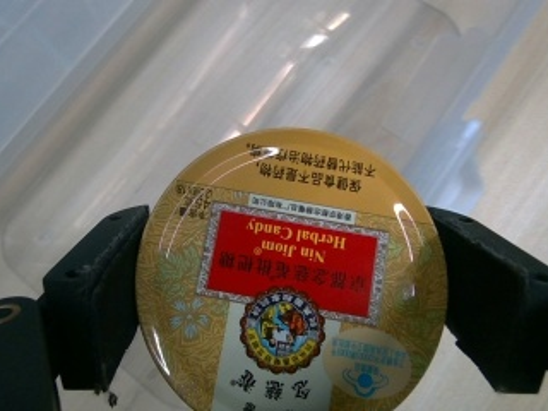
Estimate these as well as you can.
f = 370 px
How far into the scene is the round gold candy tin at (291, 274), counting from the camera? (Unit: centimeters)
Approx. 7.9 centimeters
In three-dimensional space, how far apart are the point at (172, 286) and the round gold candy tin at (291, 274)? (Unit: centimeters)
Approx. 2.6 centimeters
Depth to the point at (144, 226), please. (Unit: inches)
Approx. 3.5 inches
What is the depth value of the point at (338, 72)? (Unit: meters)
Approx. 0.249 meters
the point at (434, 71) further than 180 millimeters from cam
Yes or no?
Yes
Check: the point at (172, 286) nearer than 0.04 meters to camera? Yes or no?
No
